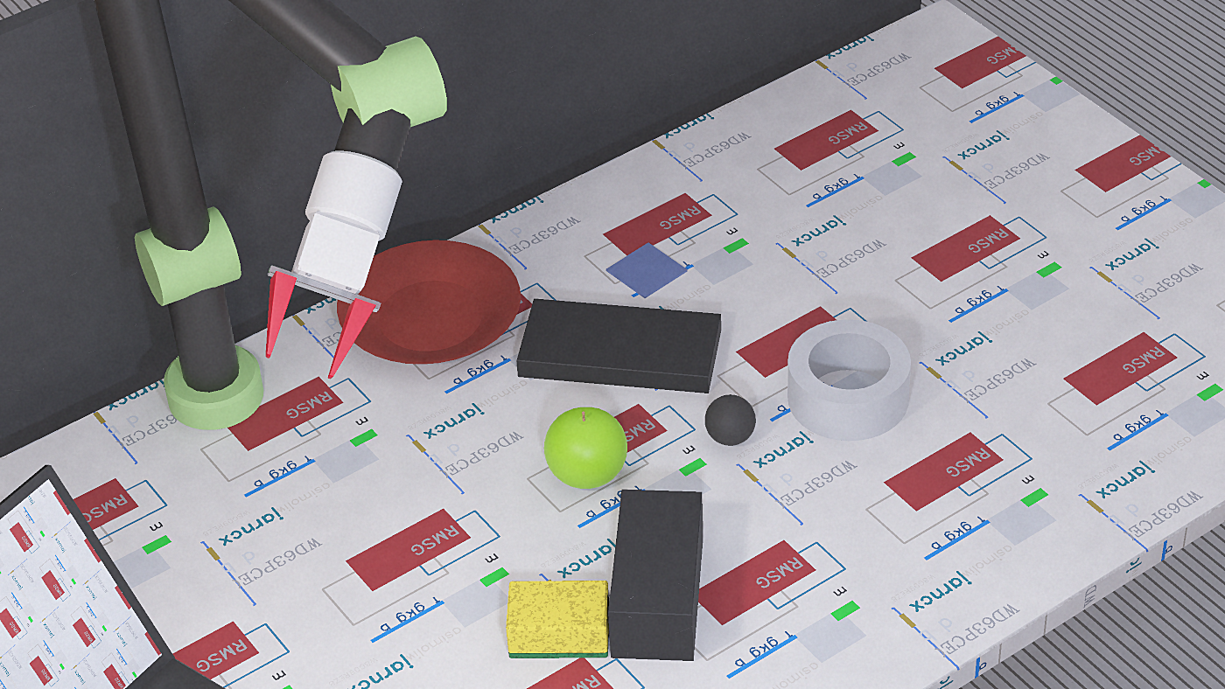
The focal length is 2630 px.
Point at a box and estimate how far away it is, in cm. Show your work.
Pixel: (656, 575)
Endpoints: (649, 659), (662, 490)
Size in the image = sqrt((662 - 649)**2 + (659 - 490)**2) = 169 px
Physical size ~ 15.4 cm
Depth = focal length * physical size / size in the image = 2630 * 15.4 / 169 = 239.7 cm
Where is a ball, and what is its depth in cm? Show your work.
Pixel: (730, 420)
Endpoints: (712, 438), (747, 402)
Size in the image = sqrt((747 - 712)**2 + (438 - 402)**2) = 50 px
Physical size ~ 4.6 cm
Depth = focal length * physical size / size in the image = 2630 * 4.6 / 50 = 242.0 cm
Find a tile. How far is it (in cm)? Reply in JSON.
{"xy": [647, 270], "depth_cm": 261.7}
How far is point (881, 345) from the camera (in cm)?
246.1
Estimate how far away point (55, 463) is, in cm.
245.7
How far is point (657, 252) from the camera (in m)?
2.637
